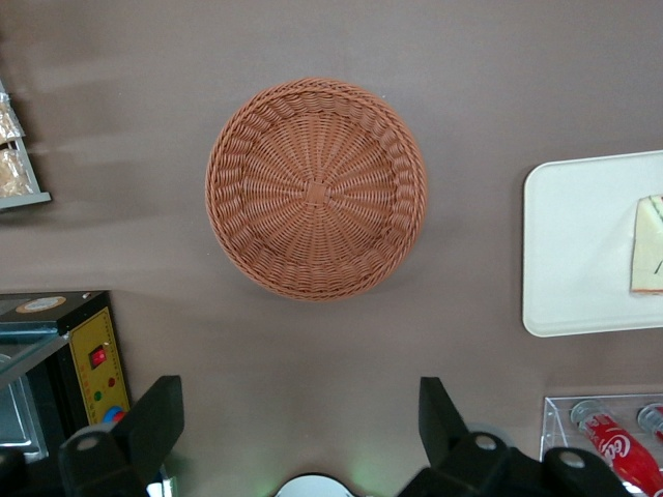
Q: depth from camera for the basket near 316,189
Measure in mm. Return JSON.
A: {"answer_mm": 571}
Q: In the actual world, the spot at 343,427 is how far from the tray near 580,249 in mm? Return JSON.
A: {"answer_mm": 473}
Q: Find the depth of the tray near 580,249. Measure in mm. Return JSON.
A: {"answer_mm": 589}
